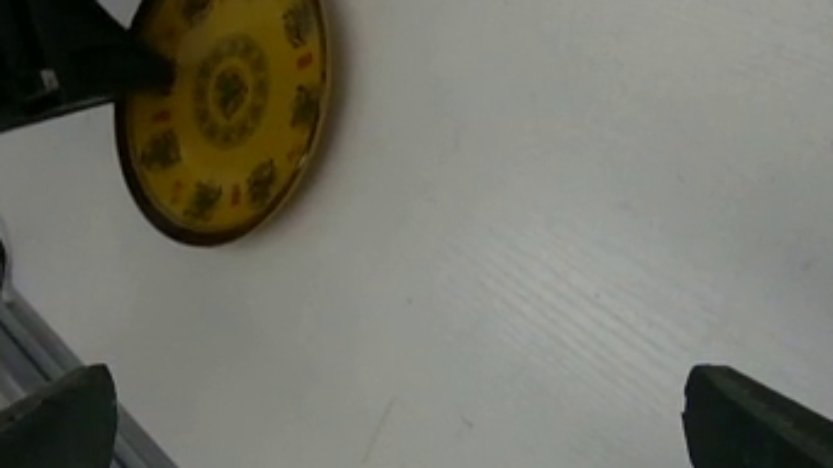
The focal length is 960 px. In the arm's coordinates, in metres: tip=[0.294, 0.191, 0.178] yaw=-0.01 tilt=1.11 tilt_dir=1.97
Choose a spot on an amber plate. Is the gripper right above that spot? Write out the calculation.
Amber plate: at (225, 91)
Where the gripper would land: (779, 369)
Gap right in the image ≈ -0.251 m
Gap up in the image ≈ 0.132 m
Image right, in the arm's axes = (cos(yaw), sin(yaw)) = (cos(-0.01), sin(-0.01)) = (1.000, -0.010)
Image up, in the arm's axes = (-sin(yaw), cos(yaw)) = (0.010, 1.000)
Move = gap right × image right + gap up × image up = -0.251 × (1.000, -0.010) + 0.132 × (0.010, 1.000) = (-0.250, 0.135) m
Target = tip + move = (0.294, 0.191) + (-0.250, 0.135) = (0.044, 0.326) m
Distance to move = √((-0.250)² + 0.135²) = 0.284 m
Lined up (within 0.02 m)? 0.284 ≥ 0.02, so no
